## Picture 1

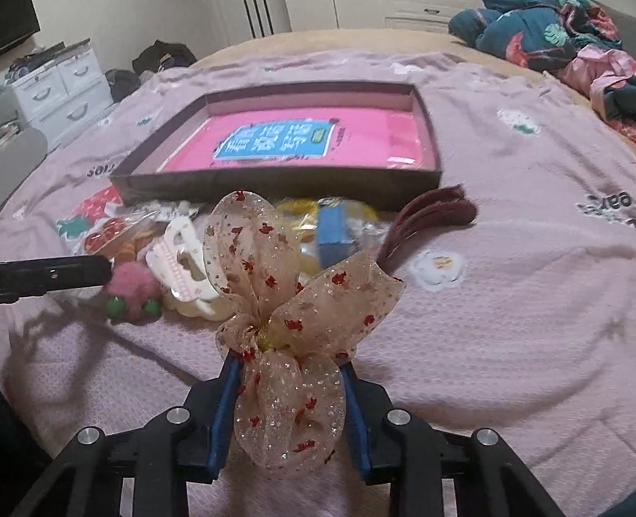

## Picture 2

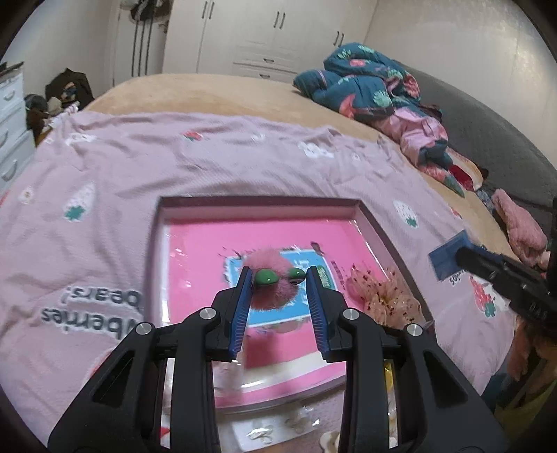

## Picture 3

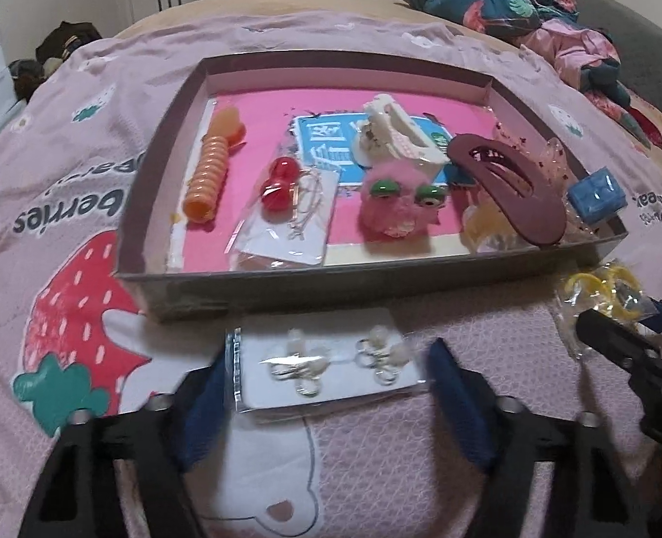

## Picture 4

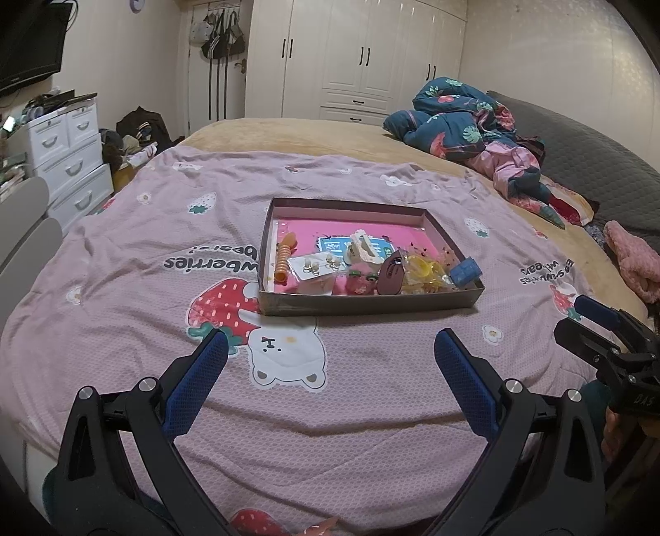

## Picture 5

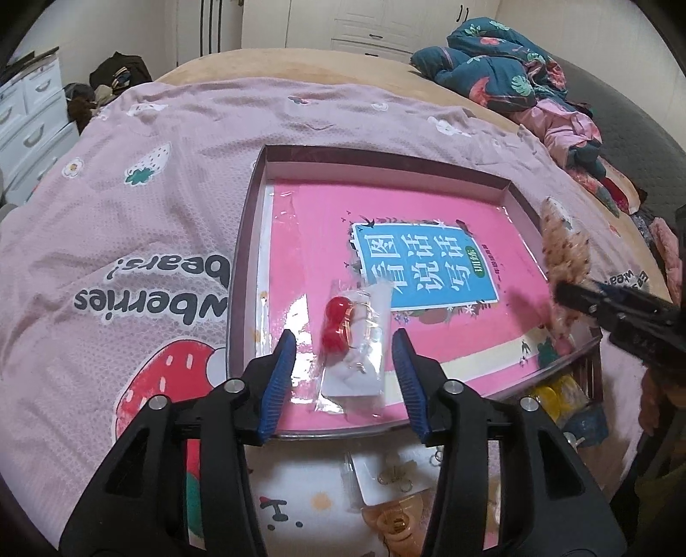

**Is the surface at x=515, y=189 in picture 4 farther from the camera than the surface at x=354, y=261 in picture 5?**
Yes.

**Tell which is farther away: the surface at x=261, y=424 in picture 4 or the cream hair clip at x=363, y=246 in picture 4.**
The cream hair clip at x=363, y=246 in picture 4.

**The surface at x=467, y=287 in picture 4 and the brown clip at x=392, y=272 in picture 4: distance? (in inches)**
Roughly 4.9 inches.

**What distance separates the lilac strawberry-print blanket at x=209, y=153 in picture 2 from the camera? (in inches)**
Roughly 14.2 inches.

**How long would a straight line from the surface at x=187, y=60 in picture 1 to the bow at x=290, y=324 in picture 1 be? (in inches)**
Roughly 97.0 inches.

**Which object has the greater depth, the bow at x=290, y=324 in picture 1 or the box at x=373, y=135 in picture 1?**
The box.

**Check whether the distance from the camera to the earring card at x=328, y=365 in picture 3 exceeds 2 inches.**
Yes.

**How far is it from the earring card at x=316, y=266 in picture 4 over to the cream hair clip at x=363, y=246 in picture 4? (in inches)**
Roughly 3.7 inches.

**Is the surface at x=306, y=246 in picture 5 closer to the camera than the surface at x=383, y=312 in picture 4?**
Yes.

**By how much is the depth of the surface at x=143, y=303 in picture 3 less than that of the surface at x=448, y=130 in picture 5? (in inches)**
12.0 inches.

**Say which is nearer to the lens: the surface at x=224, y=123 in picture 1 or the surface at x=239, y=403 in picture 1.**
The surface at x=239, y=403 in picture 1.

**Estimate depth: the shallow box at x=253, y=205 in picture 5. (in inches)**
Roughly 7.2 inches.

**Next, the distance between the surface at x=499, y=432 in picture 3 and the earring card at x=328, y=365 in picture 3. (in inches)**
Roughly 2.5 inches.

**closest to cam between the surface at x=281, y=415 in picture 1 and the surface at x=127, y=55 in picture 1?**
The surface at x=281, y=415 in picture 1.

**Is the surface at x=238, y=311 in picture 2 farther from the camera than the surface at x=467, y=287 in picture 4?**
No.

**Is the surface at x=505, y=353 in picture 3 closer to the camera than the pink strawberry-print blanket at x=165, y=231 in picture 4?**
Yes.

